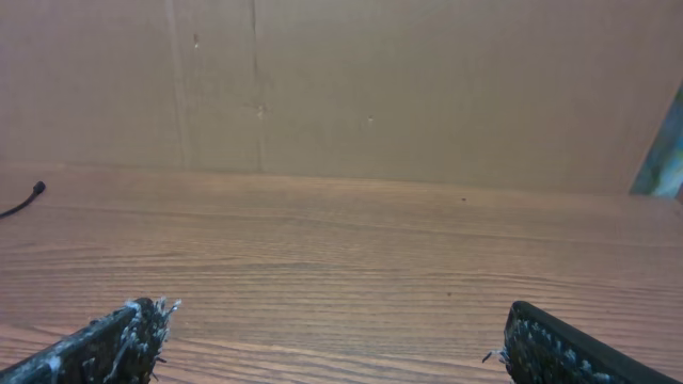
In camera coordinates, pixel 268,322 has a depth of 33.0 centimeters.
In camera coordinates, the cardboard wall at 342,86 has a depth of 58.1 centimeters.
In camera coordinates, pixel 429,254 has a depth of 43.8 centimeters.
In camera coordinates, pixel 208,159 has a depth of 64.8 centimeters.
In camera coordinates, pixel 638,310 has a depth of 35.9 centimeters.
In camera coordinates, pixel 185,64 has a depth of 58.0 centimeters.
